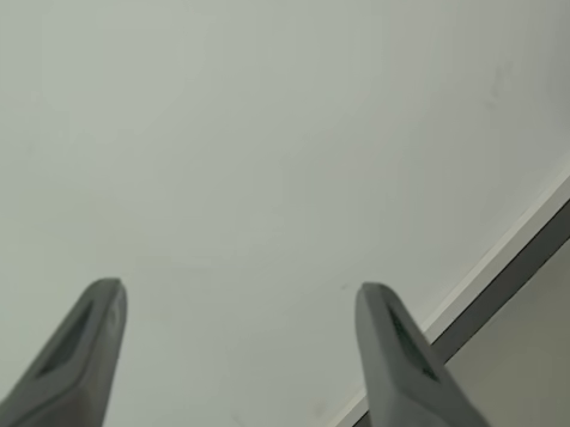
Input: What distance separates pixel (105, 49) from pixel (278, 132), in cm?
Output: 19.9 centimeters
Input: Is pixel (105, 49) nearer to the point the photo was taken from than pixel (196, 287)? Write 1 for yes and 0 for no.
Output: 1
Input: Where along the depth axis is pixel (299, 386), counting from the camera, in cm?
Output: 82.4 centimeters
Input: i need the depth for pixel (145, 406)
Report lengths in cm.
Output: 82.1 centimeters
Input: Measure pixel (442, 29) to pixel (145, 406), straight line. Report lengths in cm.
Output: 62.9 centimeters
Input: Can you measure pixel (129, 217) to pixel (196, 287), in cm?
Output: 12.7 centimeters
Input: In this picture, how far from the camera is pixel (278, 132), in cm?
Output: 65.1 centimeters
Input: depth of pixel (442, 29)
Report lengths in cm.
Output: 61.6 centimeters
